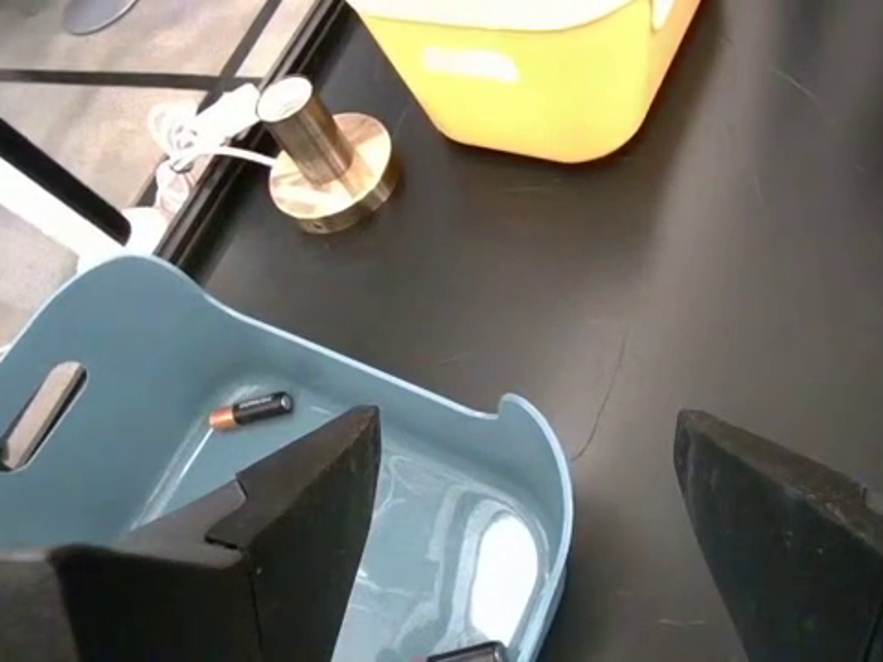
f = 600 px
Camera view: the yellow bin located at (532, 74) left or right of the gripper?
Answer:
right
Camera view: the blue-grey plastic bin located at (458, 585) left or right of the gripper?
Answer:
left
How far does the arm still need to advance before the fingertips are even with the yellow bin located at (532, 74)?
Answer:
roughly 292 millimeters
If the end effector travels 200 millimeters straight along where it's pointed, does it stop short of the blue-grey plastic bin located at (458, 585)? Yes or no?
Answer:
no
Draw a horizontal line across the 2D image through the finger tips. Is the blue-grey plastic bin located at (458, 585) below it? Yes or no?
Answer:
yes
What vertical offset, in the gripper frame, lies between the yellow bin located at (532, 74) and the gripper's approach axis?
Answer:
up by 82 millimeters
